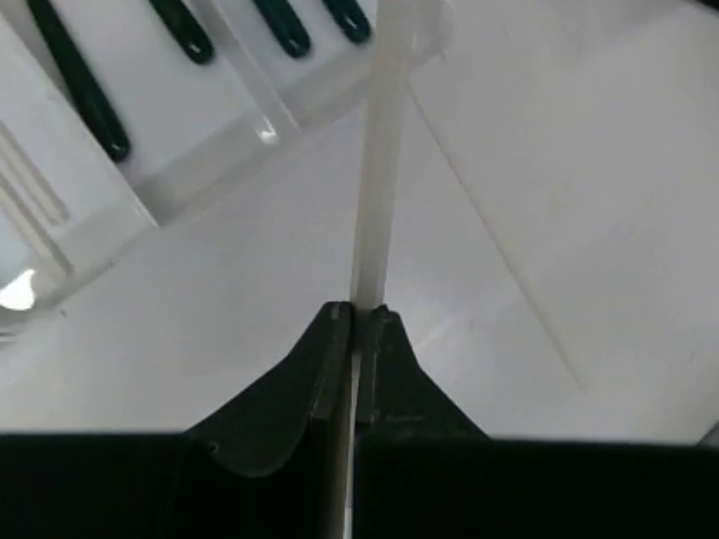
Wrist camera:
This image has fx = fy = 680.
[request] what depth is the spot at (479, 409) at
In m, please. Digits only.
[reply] 0.423
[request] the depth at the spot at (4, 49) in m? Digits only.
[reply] 0.298
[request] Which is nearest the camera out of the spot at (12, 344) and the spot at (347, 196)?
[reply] spot at (12, 344)
